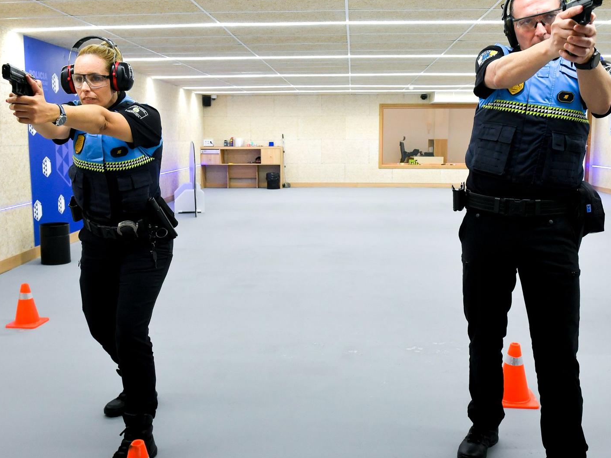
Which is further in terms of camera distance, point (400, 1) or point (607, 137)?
point (607, 137)

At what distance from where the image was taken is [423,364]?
127 inches

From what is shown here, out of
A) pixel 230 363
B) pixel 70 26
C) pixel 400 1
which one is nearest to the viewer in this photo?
pixel 230 363

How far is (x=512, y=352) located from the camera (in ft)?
9.00

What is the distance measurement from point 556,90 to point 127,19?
4.76 meters

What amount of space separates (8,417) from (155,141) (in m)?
1.52

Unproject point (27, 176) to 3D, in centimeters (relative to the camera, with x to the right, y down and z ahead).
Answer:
(-298, -57, 617)

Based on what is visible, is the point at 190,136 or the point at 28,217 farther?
the point at 190,136

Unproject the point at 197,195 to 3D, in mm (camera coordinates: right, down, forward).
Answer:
(-1875, -586, 9906)

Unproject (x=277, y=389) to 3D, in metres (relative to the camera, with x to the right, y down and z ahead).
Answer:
(-0.14, 0.81, 2.93)

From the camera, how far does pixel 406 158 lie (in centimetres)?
1667

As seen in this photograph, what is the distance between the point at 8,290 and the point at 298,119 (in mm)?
11360

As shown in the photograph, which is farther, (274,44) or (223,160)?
(223,160)

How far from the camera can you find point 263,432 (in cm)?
250

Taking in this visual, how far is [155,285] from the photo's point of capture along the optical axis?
2.22 metres

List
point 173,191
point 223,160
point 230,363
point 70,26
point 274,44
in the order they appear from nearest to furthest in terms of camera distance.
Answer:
point 230,363, point 70,26, point 274,44, point 173,191, point 223,160

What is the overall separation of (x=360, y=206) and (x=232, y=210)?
2463 millimetres

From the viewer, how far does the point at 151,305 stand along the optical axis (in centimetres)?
222

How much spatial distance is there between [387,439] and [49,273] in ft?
13.9

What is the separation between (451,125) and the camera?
19.9m

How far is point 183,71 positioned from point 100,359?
747cm

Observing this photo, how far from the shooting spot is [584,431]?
2.46m

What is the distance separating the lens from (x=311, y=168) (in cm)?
1561
